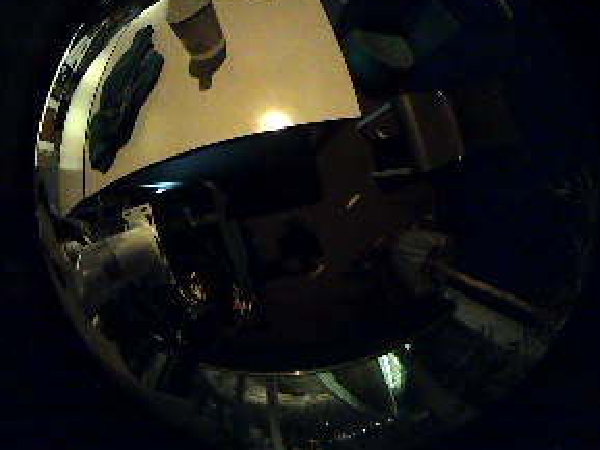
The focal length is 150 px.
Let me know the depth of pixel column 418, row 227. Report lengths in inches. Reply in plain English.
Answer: Roughly 48.4 inches.
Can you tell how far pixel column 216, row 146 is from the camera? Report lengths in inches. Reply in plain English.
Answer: About 9.6 inches from the camera.
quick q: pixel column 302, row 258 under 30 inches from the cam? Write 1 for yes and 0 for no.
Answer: 0
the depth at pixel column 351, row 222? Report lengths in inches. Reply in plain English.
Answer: Maybe 45.5 inches.
